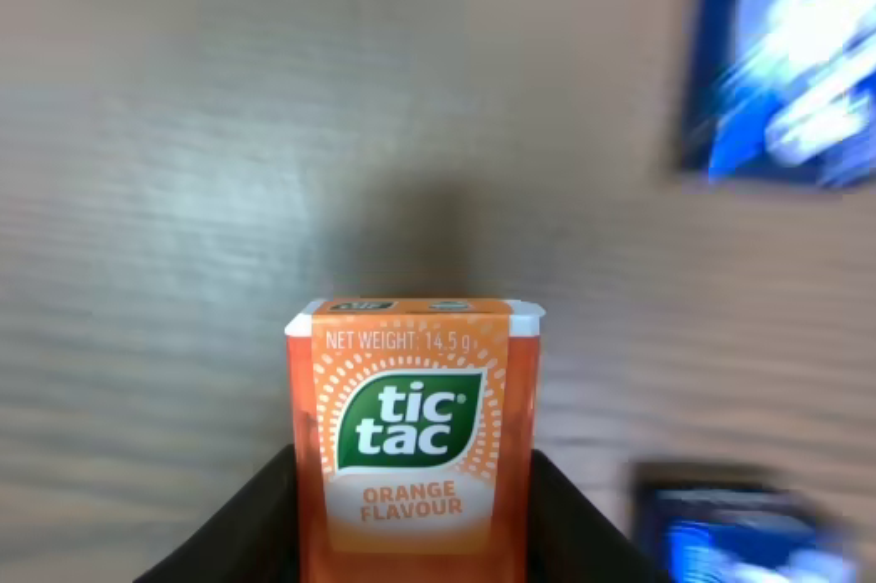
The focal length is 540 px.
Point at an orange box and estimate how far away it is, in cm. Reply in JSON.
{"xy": [411, 367], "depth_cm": 7.4}
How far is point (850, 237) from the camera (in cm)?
14.5
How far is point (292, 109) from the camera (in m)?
0.132
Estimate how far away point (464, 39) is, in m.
0.134
